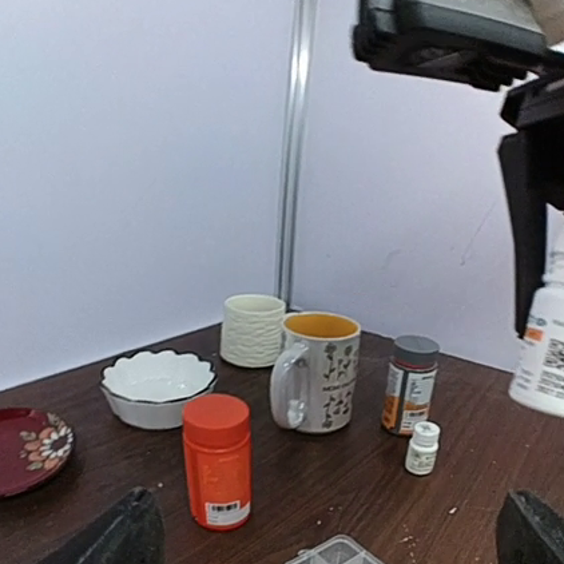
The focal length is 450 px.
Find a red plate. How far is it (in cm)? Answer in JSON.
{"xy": [2, 453], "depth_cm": 35.2}
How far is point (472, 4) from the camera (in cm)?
9.8
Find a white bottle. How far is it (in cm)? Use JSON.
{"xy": [424, 444], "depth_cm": 41.6}
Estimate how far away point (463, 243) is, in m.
0.76
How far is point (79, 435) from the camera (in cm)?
42.5
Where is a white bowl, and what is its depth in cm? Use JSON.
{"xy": [147, 388], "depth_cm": 51.8}
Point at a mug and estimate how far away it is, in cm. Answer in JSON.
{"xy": [313, 374], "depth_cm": 46.0}
